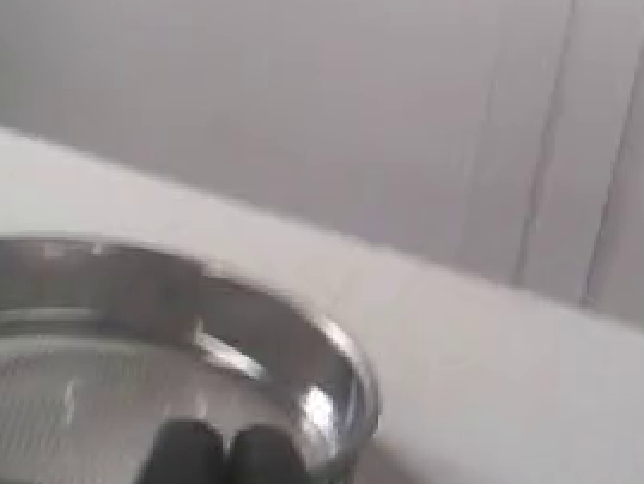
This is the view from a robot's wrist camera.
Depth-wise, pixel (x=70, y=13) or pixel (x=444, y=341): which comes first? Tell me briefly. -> That's pixel (x=444, y=341).
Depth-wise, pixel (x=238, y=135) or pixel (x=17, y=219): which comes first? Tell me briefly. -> That's pixel (x=17, y=219).
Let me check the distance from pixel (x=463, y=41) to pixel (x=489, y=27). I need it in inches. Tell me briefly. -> 1.1 inches
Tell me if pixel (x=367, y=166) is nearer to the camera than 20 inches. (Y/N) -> N
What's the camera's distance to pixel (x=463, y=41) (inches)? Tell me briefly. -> Somewhere near 43.3 inches.
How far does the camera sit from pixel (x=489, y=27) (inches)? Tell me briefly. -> That's 42.7 inches.
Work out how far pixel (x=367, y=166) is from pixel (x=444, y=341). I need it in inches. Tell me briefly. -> That's roughly 23.2 inches.
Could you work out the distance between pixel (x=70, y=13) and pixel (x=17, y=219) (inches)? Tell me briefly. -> I'd say 26.1 inches.
